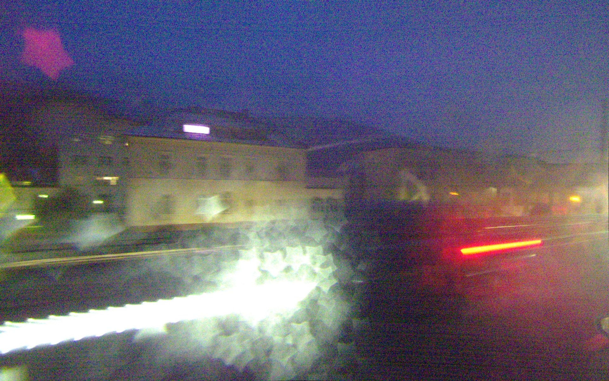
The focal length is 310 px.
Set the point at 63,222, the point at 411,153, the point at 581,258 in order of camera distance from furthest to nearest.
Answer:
the point at 411,153
the point at 63,222
the point at 581,258

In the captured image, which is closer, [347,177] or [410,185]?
[410,185]

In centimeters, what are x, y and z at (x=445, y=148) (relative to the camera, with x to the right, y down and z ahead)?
(2510, -765, 5640)

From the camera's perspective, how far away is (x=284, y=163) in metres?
39.5

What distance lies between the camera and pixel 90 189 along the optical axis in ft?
215

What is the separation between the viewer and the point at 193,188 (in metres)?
34.4

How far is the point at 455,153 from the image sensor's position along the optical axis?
56.0 metres

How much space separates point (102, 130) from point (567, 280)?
78.6 m

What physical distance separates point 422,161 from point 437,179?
15.0 feet

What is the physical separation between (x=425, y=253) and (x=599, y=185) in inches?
1282

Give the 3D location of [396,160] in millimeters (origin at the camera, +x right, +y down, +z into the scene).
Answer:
(14249, -4915, 49544)

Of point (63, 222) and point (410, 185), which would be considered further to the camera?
point (410, 185)

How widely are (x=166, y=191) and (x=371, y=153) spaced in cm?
3454

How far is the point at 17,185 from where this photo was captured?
200 ft

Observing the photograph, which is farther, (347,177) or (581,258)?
(347,177)

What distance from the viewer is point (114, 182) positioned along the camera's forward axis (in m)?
67.6

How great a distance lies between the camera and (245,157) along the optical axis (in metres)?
37.1

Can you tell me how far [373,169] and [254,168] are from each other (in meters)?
24.5

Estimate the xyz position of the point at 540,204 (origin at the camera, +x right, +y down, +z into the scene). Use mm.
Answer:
(49365, 2381, 65821)

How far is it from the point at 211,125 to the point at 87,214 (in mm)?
14770

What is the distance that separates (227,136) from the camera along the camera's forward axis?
36.0m

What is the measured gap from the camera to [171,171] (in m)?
33.3

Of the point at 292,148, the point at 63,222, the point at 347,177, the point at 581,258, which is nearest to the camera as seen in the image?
the point at 581,258
